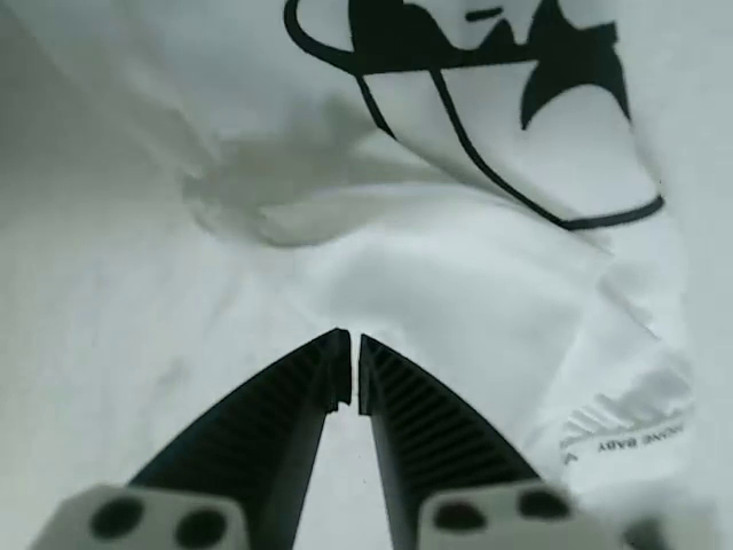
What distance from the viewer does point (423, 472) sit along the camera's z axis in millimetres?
87

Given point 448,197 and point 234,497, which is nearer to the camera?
point 234,497

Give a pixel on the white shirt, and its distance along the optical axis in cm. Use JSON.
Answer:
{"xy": [458, 264], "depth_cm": 16.7}

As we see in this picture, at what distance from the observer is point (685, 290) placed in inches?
7.08

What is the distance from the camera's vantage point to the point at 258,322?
0.577ft

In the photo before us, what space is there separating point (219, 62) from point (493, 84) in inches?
3.09

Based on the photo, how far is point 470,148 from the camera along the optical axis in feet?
0.518

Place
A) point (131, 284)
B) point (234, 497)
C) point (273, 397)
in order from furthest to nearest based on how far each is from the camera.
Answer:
point (131, 284) → point (273, 397) → point (234, 497)

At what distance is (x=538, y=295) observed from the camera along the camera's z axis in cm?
17.4

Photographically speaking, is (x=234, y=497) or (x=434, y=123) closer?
(x=234, y=497)

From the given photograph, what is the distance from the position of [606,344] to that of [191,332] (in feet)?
0.478

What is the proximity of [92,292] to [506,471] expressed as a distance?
0.144 metres

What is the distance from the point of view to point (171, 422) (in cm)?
18.9

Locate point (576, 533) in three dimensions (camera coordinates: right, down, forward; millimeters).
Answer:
(27, 35, 70)

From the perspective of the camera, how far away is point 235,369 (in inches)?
7.17

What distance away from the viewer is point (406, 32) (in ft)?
0.475

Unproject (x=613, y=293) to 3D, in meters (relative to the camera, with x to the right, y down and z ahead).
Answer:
(0.081, 0.006, 0.178)

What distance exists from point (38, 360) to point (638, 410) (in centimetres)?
21.7
